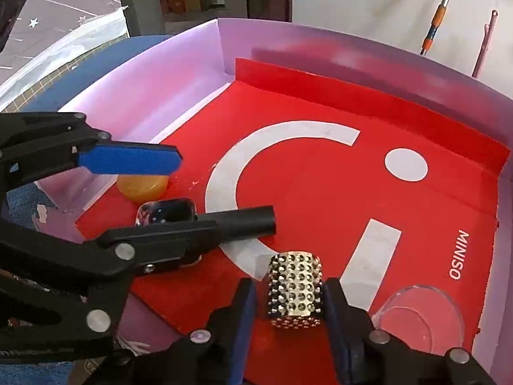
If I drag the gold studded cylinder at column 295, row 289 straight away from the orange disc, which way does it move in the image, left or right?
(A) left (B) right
B
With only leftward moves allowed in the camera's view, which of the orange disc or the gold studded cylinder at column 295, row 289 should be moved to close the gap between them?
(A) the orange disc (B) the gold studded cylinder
B
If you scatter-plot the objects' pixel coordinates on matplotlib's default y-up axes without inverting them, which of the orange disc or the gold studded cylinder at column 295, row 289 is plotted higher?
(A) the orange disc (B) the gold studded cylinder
B
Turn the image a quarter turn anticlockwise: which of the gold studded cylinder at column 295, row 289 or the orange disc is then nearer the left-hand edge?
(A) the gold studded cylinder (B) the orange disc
B
